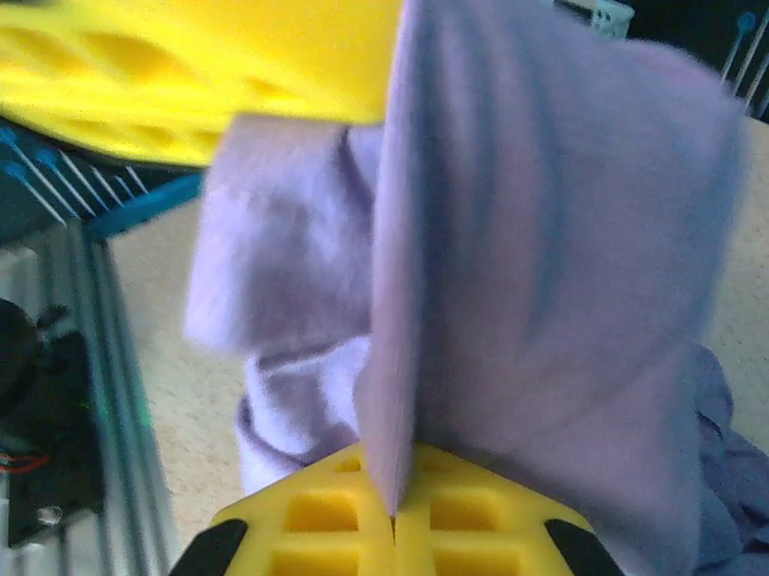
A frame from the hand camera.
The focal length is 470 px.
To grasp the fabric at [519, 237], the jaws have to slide right.
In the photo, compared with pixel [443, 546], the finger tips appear higher.
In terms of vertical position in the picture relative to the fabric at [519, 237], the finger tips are further down.
